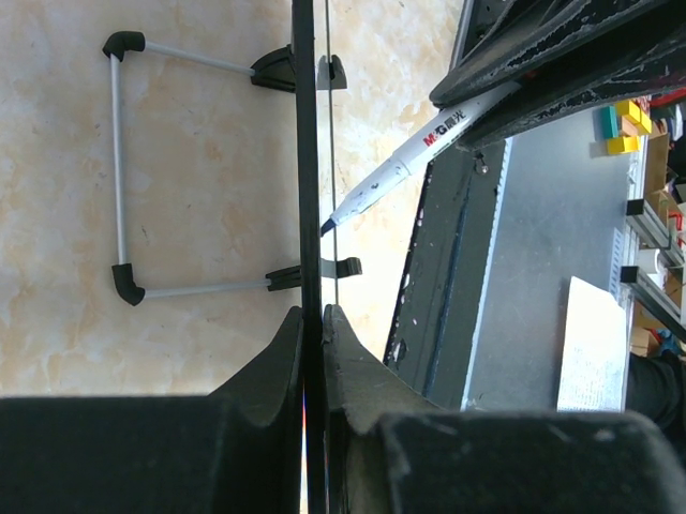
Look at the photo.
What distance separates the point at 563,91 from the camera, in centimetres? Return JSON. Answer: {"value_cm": 13.1}
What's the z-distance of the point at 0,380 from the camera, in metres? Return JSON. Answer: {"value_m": 0.218}
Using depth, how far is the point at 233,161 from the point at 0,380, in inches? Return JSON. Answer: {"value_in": 7.3}
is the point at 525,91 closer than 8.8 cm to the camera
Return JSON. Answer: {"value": false}
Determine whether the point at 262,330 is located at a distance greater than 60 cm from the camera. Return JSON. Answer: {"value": false}
